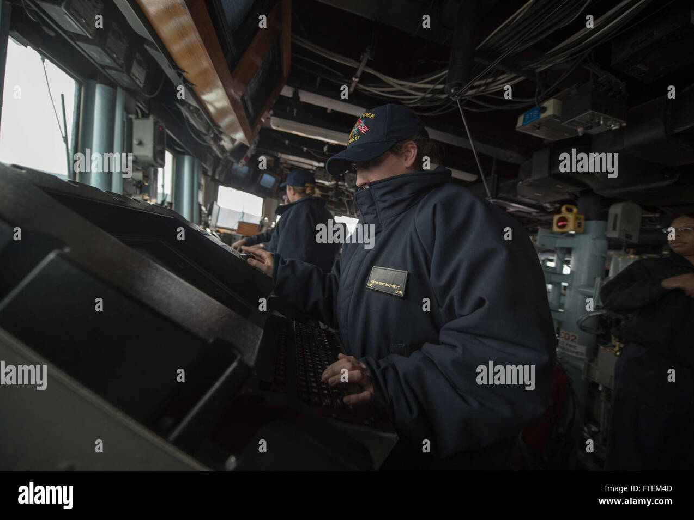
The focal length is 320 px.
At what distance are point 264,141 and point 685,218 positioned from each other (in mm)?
4813

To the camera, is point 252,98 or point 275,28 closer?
point 275,28

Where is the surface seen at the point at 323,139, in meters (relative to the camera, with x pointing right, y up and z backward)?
(-0.25, 1.28, -3.43)

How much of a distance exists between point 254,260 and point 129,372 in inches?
39.1

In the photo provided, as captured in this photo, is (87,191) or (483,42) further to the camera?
(483,42)

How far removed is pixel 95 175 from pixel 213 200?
3823 millimetres

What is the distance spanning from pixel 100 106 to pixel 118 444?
8.35 ft

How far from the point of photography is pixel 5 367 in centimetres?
36

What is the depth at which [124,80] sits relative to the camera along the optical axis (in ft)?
6.77

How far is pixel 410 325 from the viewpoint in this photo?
0.91 metres

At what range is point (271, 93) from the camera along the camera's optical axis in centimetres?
262

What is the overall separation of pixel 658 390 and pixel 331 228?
8.11 ft

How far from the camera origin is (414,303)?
0.90 m

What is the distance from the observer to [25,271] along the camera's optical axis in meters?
0.42

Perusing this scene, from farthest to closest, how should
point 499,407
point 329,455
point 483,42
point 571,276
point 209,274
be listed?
point 571,276 > point 483,42 > point 209,274 > point 499,407 > point 329,455

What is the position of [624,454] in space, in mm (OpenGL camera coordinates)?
(1882, -1321, -2207)

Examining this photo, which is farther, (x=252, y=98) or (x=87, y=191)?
(x=252, y=98)

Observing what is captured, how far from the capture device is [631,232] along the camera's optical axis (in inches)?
126

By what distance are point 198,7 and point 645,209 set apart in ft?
23.0

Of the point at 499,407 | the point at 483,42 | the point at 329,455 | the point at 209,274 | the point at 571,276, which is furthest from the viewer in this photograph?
the point at 571,276

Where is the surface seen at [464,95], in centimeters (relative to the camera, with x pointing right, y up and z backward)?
(76, 107, -209)

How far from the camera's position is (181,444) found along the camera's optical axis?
0.40 m

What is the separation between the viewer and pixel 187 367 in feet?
1.44
